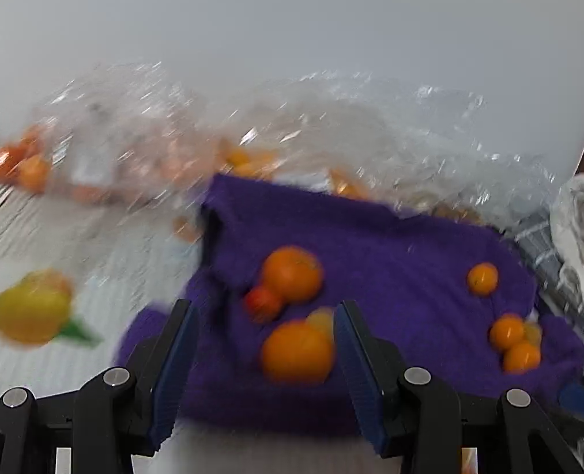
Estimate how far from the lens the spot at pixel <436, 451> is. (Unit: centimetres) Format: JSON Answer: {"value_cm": 5.5}
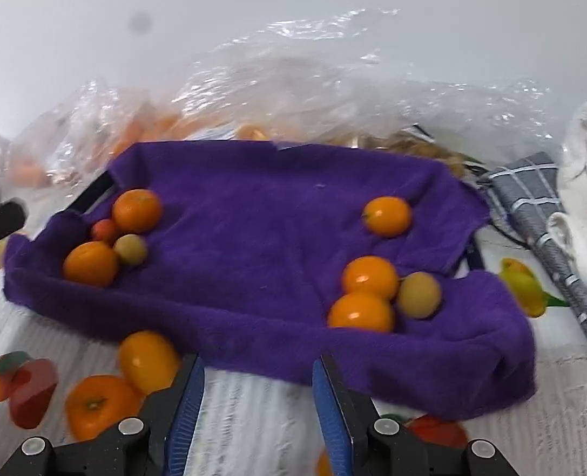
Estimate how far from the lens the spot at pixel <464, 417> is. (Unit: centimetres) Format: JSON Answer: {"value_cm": 14.3}
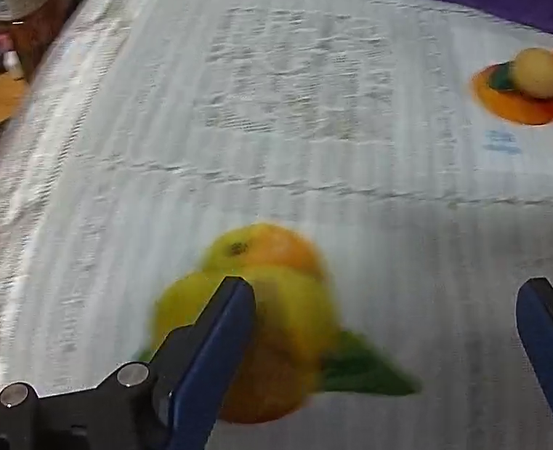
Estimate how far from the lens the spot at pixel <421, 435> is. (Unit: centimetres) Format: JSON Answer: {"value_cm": 11.1}
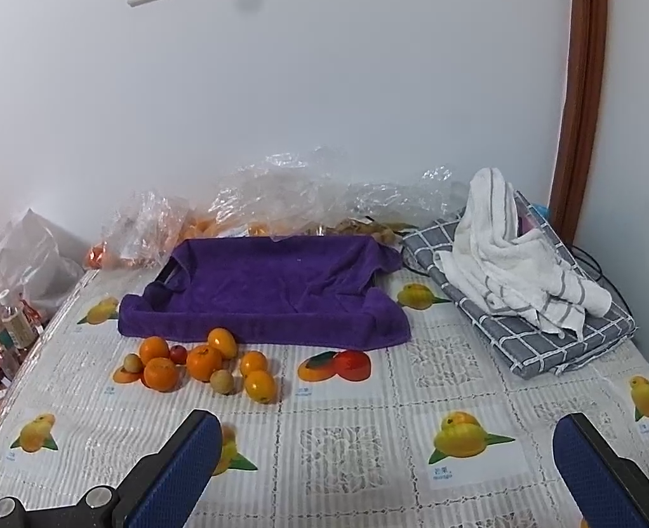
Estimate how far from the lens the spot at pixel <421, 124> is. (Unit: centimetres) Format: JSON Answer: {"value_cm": 66.7}
